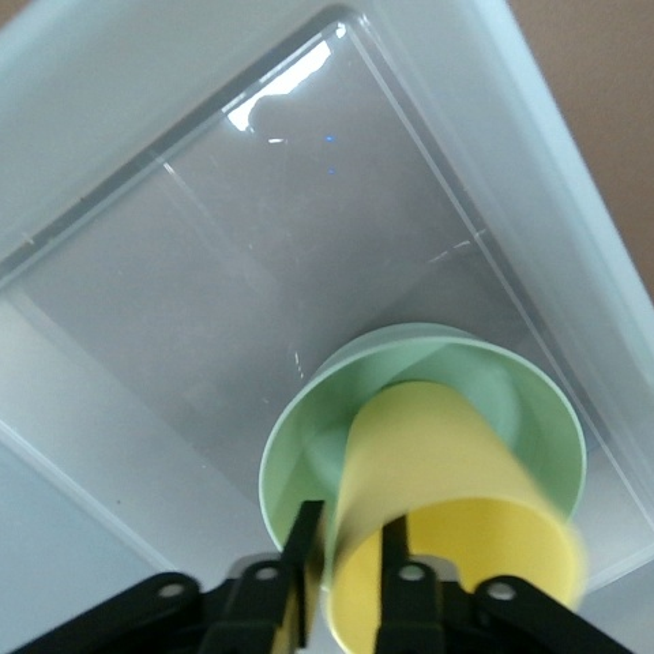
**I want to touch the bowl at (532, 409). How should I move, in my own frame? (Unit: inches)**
Right: 2.7 in, up: 1.1 in, forward: 2.0 in

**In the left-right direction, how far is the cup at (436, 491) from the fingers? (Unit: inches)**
Right: 0.9 in

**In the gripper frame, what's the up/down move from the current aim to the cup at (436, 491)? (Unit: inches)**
Up: 0.9 in

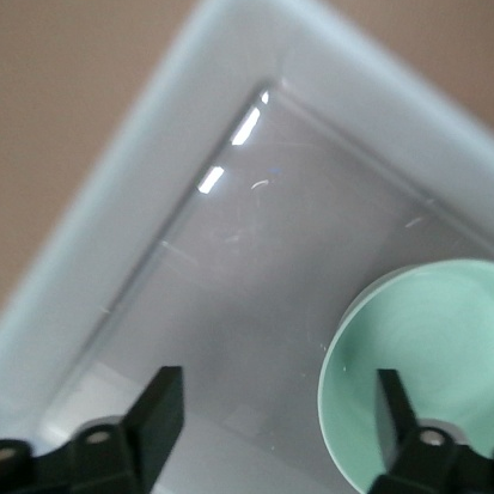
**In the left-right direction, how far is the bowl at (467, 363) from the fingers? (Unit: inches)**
Right: 3.8 in

